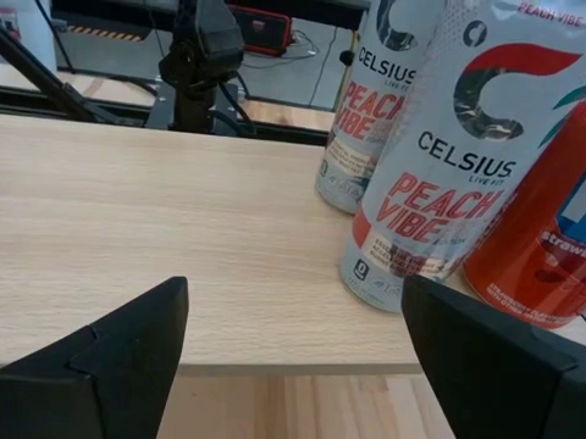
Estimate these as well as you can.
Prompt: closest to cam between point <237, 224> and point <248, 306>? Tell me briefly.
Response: Should be point <248, 306>.

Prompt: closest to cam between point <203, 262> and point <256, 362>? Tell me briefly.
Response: Should be point <256, 362>.

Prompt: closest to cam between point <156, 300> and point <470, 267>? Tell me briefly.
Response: Should be point <156, 300>.

